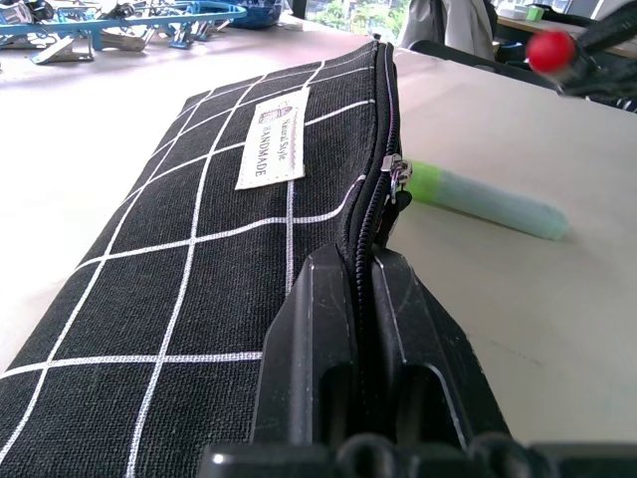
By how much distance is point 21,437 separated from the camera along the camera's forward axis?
0.10m

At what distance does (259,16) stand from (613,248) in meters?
0.49

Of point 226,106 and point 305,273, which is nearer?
point 305,273

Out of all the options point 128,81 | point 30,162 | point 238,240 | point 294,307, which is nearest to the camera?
point 294,307

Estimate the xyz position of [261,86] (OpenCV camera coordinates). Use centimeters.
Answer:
(-2.9, -7.9, 20.0)

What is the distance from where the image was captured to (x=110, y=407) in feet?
0.31

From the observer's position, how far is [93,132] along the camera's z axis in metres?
0.27

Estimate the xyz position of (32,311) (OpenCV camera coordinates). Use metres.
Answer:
(-0.110, 0.027, 0.150)

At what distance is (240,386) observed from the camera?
9.1 cm

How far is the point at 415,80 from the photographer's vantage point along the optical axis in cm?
48.3

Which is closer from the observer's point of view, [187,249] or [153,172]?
[187,249]

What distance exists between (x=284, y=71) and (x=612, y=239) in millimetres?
226

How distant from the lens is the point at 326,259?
85mm

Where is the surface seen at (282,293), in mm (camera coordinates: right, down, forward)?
(-9, 14, 102)

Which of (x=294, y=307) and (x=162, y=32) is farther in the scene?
(x=162, y=32)

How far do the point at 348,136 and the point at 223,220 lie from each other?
0.05m

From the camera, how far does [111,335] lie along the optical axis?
0.367 feet

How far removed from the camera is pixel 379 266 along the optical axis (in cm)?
8.1

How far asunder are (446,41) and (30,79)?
0.86m

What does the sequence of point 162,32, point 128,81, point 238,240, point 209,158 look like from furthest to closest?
1. point 162,32
2. point 128,81
3. point 209,158
4. point 238,240

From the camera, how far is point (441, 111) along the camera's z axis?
1.313ft

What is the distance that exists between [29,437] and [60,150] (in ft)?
0.67

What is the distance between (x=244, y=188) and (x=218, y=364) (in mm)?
65
